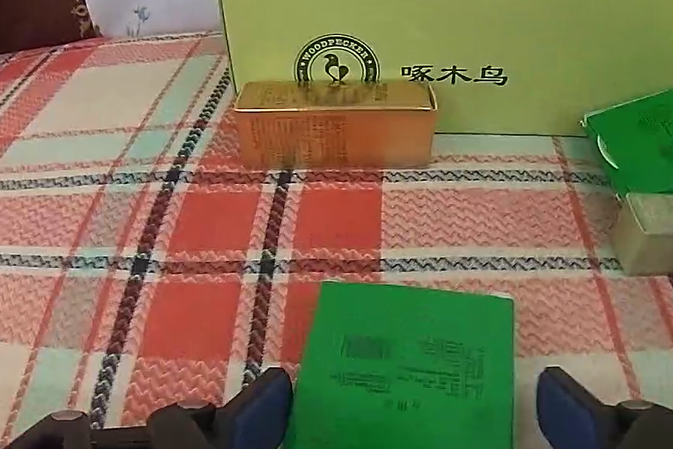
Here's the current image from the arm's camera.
Q1. Relative to the flat green box at (403,396), is the gold box at (337,123) up or down in the image?
A1. up

Q2. Would you say the gold box at (337,123) is closer to the viewer than the flat green box at (403,396), or farther from the viewer?
A2. farther

Q3. if the fingers only open to 0.7 inches, is the gold box at (337,123) too wide for them?
A3. yes

Q4. Where the flat green box at (403,396) is the reference, is the light green open box at (516,53) right or left of it in the photo?
A4. right

Q5. Compared to the light green open box at (516,53), does the gold box at (337,123) lie to the left or the right in this wrist-camera image?
A5. left

